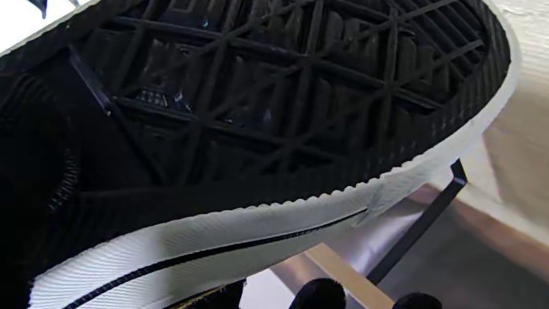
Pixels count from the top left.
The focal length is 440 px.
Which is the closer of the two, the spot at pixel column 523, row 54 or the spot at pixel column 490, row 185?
The spot at pixel column 523, row 54

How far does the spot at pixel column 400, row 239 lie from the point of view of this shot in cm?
52.2 centimeters

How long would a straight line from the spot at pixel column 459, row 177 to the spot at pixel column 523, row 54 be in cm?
24.0 centimeters

